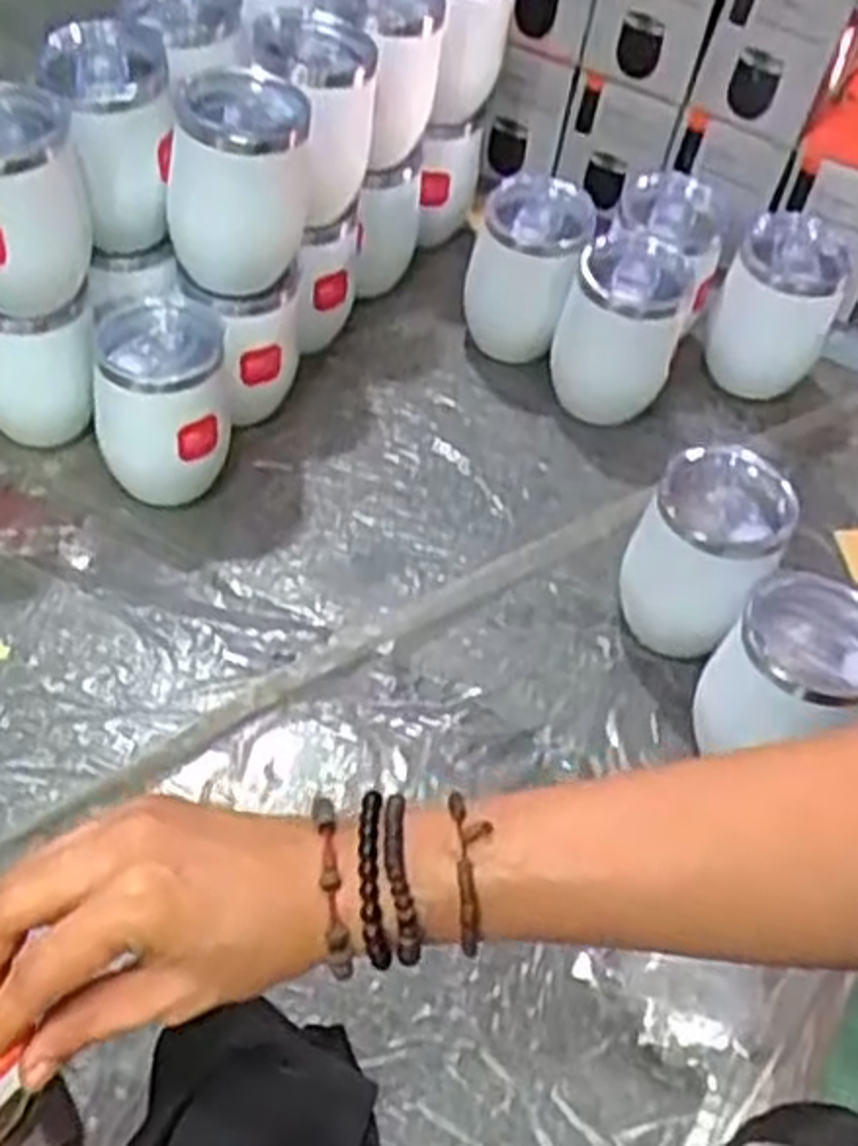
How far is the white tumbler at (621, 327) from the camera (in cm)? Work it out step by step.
Endpoints: (652, 236), (588, 424)
Real size ≈ 14.3 cm
Size in pixels = √((652 - 588)² + (424 - 236)²) = 199 px
Focal length ≈ 1200 px
Distance from the camera = focal length × real size / size in pixels = 1200 × 14.3 / 199 = 86.2 cm
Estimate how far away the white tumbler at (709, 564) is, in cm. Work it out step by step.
Endpoints: (753, 450), (650, 651)
Real size ≈ 13.6 cm
Size in pixels = √((753 - 650)² + (651 - 450)²) = 226 px
Distance from the camera = focal length × real size / size in pixels = 1200 × 13.6 / 226 = 72.2 cm
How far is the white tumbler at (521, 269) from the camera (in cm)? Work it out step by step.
Endpoints: (553, 177), (492, 360)
Real size ≈ 14.3 cm
Size in pixels = √((553 - 492)² + (360 - 177)²) = 193 px
Distance from the camera = focal length × real size / size in pixels = 1200 × 14.3 / 193 = 88.9 cm
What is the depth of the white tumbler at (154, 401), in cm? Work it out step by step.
Endpoints: (160, 295), (159, 507)
Real size ≈ 13.6 cm
Size in pixels = √((160 - 159)² + (507 - 295)²) = 212 px
Distance from the camera = focal length × real size / size in pixels = 1200 × 13.6 / 212 = 77.0 cm
